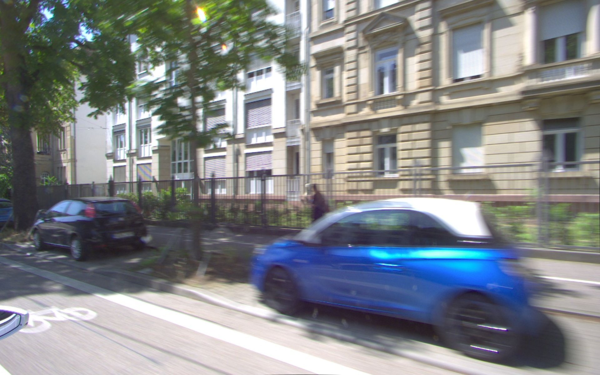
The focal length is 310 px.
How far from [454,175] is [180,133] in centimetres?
1116

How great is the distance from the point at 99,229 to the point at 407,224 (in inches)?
285

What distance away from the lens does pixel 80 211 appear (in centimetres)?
764

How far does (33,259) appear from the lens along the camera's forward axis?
755 centimetres

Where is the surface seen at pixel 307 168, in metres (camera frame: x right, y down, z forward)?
(0.40, -1.25, 16.48)

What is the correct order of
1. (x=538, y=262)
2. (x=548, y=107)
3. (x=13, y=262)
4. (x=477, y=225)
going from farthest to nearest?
(x=548, y=107) > (x=13, y=262) > (x=538, y=262) > (x=477, y=225)

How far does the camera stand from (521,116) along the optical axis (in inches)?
450

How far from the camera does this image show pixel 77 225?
7440 millimetres

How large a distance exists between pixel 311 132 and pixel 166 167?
13.2 m

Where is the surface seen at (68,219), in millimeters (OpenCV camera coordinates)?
(-5775, 636, 7634)

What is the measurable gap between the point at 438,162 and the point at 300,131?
740 cm

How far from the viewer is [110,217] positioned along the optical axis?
760 centimetres

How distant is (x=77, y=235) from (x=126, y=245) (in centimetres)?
171

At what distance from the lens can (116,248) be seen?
28.5 ft

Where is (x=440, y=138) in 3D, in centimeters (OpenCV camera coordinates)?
(592, -221, 1295)

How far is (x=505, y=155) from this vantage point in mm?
11698

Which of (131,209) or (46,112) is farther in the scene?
(46,112)

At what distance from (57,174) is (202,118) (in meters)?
37.2

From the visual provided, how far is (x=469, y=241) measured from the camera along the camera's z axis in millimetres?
3104

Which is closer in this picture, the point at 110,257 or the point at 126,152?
the point at 110,257

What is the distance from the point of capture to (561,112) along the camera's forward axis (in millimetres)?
10804

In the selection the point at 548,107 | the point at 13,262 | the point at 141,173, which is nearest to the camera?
the point at 13,262

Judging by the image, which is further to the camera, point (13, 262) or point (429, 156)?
point (429, 156)
